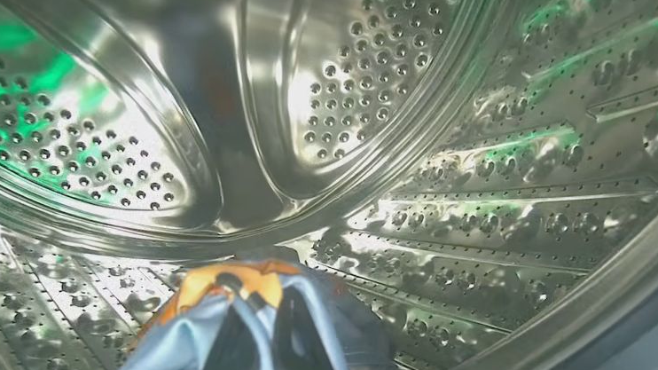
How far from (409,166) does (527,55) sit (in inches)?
4.90

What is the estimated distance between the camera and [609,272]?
0.158 meters

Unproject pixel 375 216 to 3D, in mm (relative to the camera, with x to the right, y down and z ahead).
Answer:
(40, 29, 405)

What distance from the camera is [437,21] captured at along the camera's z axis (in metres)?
0.361

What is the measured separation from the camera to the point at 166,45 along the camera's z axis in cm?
31.7

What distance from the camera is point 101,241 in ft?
1.247

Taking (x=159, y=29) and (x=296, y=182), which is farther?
(x=296, y=182)

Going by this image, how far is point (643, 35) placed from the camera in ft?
0.861

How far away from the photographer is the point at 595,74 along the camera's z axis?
28.4 centimetres

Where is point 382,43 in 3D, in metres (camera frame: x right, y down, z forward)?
(0.040, -0.111, 0.362)

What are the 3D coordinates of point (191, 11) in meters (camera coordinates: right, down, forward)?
(-0.097, -0.122, 0.306)

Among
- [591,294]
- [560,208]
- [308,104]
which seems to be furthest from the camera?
[308,104]

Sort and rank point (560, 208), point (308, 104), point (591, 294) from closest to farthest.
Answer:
point (591, 294) < point (560, 208) < point (308, 104)

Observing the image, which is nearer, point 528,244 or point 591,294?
point 591,294

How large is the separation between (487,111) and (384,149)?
0.092 metres

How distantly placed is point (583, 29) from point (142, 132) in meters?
0.327

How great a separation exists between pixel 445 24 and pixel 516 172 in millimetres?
131

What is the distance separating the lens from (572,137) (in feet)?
0.943

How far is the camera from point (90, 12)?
0.299 m

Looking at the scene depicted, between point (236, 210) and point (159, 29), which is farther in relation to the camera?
point (236, 210)

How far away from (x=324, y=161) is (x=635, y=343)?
299mm

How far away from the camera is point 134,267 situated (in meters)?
0.375

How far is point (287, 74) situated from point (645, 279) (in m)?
0.278
